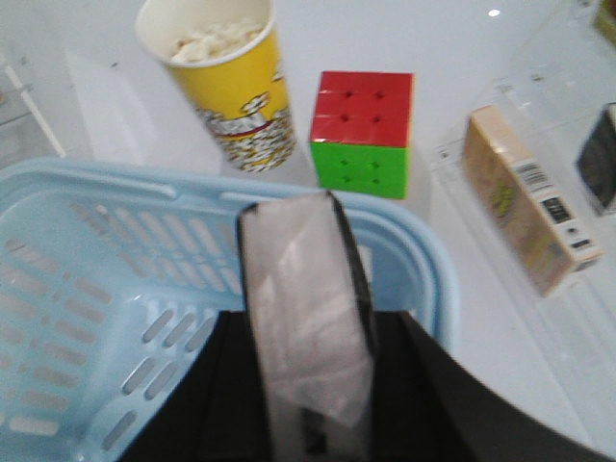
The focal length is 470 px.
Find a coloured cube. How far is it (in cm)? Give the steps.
Location: (360, 134)
Edge pixels: (311, 131), (409, 136)
Apparent size = √((409 − 311)² + (136 − 131)²) = 98 px
True size ≈ 8.6 cm
Distance = focal length × true size / apparent size = 470 × 8.6 / 98 = 41.2 cm
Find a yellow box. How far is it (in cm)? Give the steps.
Location: (552, 244)
Edge pixels: (469, 125), (571, 272)
Apparent size = √((571 − 469)² + (272 − 125)²) = 179 px
True size ≈ 15.1 cm
Distance = focal length × true size / apparent size = 470 × 15.1 / 179 = 39.6 cm
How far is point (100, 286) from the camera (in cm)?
42.0
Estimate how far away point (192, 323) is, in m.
0.443
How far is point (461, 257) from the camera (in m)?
0.447
